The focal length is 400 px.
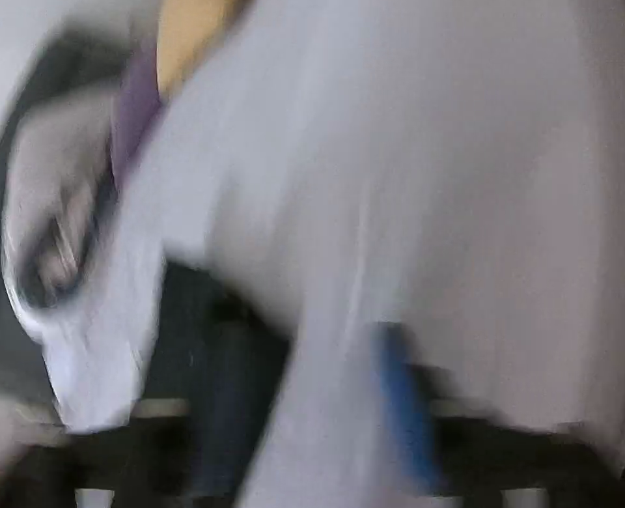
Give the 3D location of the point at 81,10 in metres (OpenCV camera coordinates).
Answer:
(-1.413, -1.454, 1.813)

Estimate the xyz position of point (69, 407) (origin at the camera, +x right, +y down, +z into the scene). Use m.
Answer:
(-0.925, 0.604, 1.260)

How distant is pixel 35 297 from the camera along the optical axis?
86.4cm

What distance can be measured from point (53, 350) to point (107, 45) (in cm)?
172.0

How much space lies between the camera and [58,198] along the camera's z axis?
0.999 metres

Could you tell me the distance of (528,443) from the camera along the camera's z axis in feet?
0.213

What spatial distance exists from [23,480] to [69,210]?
1.166 meters

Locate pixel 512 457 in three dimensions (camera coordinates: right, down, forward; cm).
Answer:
(3.7, 3.9, 6.2)

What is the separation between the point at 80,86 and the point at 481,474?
2419 millimetres

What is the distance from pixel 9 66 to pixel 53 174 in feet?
4.453

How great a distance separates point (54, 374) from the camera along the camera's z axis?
136.6 centimetres

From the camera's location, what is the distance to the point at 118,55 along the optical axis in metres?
1.954

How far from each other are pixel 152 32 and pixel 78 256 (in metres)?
1.770

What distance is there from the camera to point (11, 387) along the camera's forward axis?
1.543 m

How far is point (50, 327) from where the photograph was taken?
914 mm

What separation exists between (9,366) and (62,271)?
117.1 centimetres

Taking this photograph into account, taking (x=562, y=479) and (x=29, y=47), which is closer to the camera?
(x=562, y=479)

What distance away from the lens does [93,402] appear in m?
0.851

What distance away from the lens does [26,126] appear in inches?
49.68
